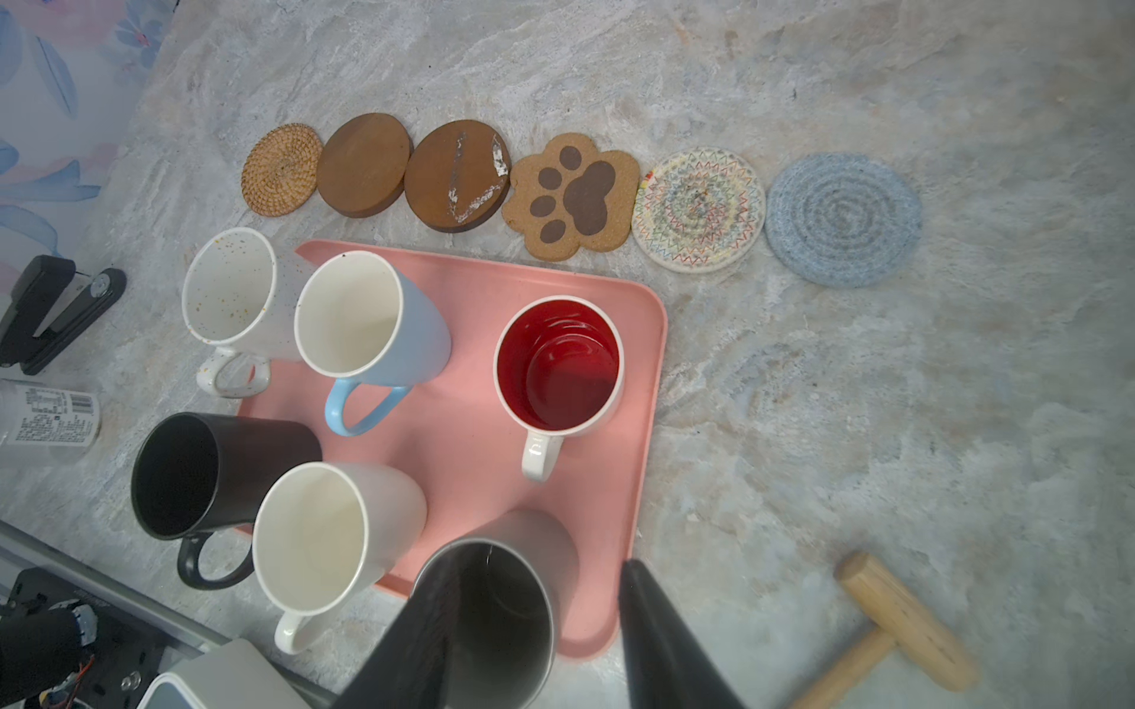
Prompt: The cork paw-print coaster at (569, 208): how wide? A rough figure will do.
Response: 119 millimeters

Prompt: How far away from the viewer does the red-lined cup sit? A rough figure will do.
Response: 330 millimeters

